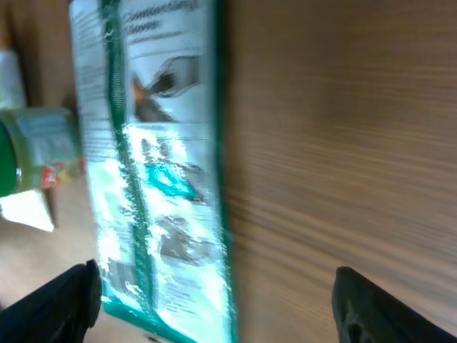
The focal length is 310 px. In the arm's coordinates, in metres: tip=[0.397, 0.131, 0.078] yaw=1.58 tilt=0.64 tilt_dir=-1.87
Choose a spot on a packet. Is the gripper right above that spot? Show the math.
Packet: at (145, 41)
Where the gripper would land: (304, 204)
Error right in the image ≈ -0.095 m
Error up in the image ≈ 0.086 m
Image right, in the arm's axes = (cos(yaw), sin(yaw)) = (cos(1.58), sin(1.58)) = (-0.009, 1.000)
Image up, in the arm's axes = (-sin(yaw), cos(yaw)) = (-1.000, -0.009)
Move = error right × image right + error up × image up = -0.095 × (-0.009, 1.000) + 0.086 × (-1.000, -0.009) = (-0.085, -0.096) m
New position = tip + move = (0.397, 0.131) + (-0.085, -0.096) = (0.312, 0.035) m
Length of the move = √((-0.085)² + (-0.096)²) = 0.128 m
Lined up (within 0.02 m)? 0.128 ≥ 0.02, so no
